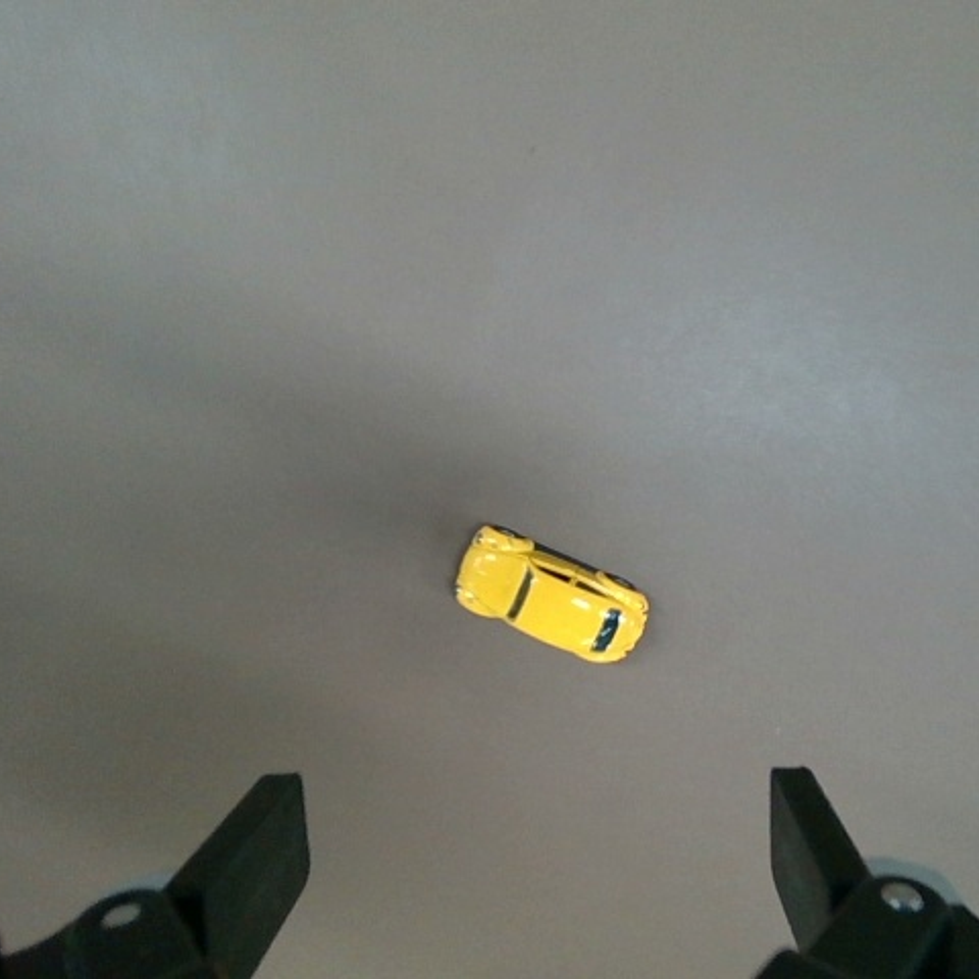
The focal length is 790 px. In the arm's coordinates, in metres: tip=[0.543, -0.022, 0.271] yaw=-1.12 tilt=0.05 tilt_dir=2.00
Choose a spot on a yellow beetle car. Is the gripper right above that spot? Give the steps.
Yellow beetle car: at (576, 606)
Going straight down, the gripper lands at: (591, 541)
Error right in the image ≈ -0.007 m
Error up in the image ≈ -0.026 m
Image right, in the arm's axes = (cos(yaw), sin(yaw)) = (cos(-1.12), sin(-1.12)) = (0.436, -0.900)
Image up, in the arm's axes = (-sin(yaw), cos(yaw)) = (0.900, 0.436)
Move = error right * image right + error up * image up = -0.007 * (0.436, -0.900) + (-0.026) * (0.900, 0.436) = (-0.026, -0.005) m
Goal = tip + move = (0.543, -0.022) + (-0.026, -0.005) = (0.517, -0.027) m
Distance to move = sqrt((-0.026)^2 + (-0.005)^2) = 0.026 m
Lined up (within 0.02 m)? 0.026 >= 0.02, so no
